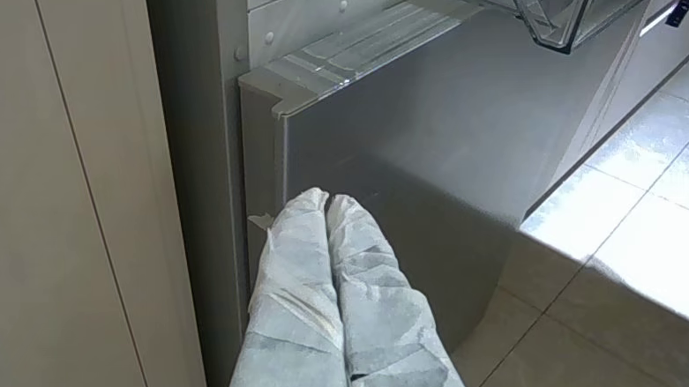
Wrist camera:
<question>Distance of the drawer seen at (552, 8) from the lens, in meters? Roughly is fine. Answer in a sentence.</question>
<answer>Relative to the camera, the drawer seen at (552, 8) sits at a depth of 0.44m.</answer>
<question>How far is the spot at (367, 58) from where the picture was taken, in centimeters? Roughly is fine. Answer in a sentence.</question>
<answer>The range from the camera to the spot at (367, 58) is 43cm.</answer>
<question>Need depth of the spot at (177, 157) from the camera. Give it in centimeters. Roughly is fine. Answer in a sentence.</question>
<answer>The z-distance from the camera to the spot at (177, 157) is 43cm.</answer>
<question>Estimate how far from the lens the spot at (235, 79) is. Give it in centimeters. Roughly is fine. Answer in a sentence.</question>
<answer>The spot at (235, 79) appears at a camera distance of 38cm.</answer>
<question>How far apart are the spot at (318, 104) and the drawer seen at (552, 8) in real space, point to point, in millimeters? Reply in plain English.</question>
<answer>Straight-line distance, the spot at (318, 104) to the drawer seen at (552, 8): 184mm.</answer>
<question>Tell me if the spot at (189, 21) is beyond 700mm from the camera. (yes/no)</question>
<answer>No.</answer>
